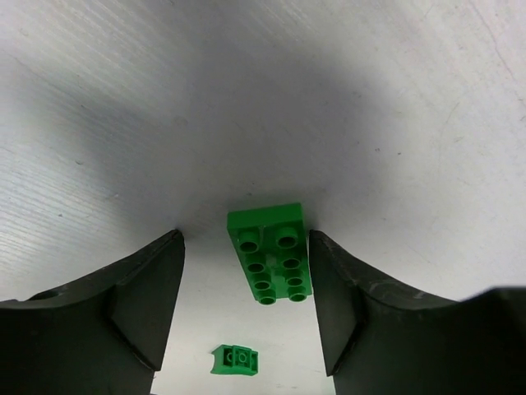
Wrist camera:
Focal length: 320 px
Query: For a two-finger grasp, how wide is the small green brick at 234,360? Report lengths in mm. Answer in a sentence.
Result: The small green brick at 234,360 measures 20 mm across.
Query: Looking at this photo, what's the depth of the small green brick at 234,360? Report lengths in mm. Answer in a sentence.
Result: The depth at the small green brick at 234,360 is 240 mm.
Query: real length of the small green brick at 234,360? Report lengths in mm. Answer in a sentence.
Result: The estimate for the length of the small green brick at 234,360 is 34 mm.
